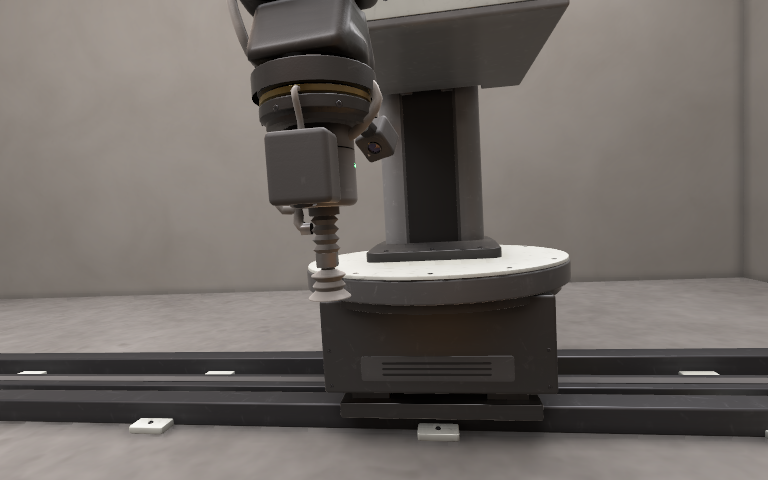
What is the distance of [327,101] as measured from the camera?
200mm

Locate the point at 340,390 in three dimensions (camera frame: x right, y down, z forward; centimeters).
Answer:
(-6.2, 21.6, 57.7)

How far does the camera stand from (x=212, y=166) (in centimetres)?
186.7

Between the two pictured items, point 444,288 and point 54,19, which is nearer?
point 444,288

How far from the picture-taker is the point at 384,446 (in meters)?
0.570

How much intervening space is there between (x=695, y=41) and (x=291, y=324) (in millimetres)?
1837

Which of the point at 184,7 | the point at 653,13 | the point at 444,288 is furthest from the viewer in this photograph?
the point at 184,7

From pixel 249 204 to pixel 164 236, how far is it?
1.512 feet

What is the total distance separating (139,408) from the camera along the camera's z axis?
0.670 metres

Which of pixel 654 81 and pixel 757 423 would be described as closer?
pixel 757 423

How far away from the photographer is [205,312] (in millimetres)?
1502

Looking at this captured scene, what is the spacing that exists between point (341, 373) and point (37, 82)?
92.38 inches

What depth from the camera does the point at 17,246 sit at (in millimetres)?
2046

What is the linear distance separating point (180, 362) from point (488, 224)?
126.3cm

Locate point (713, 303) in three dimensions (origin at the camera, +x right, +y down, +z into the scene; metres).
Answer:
(1.006, 0.194, 1.228)

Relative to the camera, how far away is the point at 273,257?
1857 mm

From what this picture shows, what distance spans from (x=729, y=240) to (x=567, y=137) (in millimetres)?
745

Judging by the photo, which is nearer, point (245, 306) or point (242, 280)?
point (245, 306)

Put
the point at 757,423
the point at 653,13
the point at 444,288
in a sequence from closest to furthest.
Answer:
the point at 444,288 → the point at 757,423 → the point at 653,13

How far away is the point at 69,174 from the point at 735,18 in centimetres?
296.0

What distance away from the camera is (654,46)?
5.165ft

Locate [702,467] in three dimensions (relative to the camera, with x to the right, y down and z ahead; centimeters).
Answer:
(38.6, 27.6, 48.8)

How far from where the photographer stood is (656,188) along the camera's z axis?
63.36 inches
